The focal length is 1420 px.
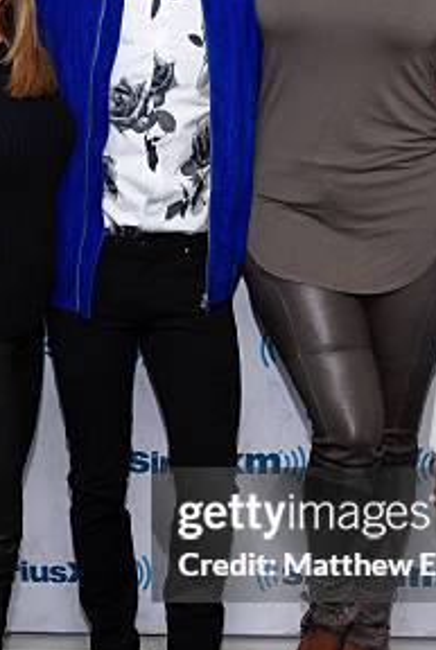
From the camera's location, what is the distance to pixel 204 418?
280cm

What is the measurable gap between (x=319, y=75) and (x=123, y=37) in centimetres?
37

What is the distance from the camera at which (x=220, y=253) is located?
2.67 metres

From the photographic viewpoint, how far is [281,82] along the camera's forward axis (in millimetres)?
2673

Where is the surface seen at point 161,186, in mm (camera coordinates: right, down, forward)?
(-103, -255, 2594)

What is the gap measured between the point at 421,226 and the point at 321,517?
0.64m

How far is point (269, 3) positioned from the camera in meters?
2.62

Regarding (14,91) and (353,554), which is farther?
(353,554)

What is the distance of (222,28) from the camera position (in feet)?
8.44

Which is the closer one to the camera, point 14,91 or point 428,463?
point 14,91

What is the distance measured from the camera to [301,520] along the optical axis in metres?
3.10

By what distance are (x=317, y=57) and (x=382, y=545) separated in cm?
104

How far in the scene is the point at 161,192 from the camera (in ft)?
8.52

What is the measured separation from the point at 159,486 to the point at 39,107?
1096 millimetres

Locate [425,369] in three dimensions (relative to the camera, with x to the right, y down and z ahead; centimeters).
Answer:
(42, 9, 282)

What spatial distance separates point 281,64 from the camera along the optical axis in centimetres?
266

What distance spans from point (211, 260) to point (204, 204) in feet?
0.35

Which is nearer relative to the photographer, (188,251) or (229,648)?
(188,251)

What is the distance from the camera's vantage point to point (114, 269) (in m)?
2.63

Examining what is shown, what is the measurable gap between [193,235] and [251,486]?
0.80 meters

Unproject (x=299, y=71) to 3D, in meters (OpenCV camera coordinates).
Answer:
(0.15, -0.48, 2.64)
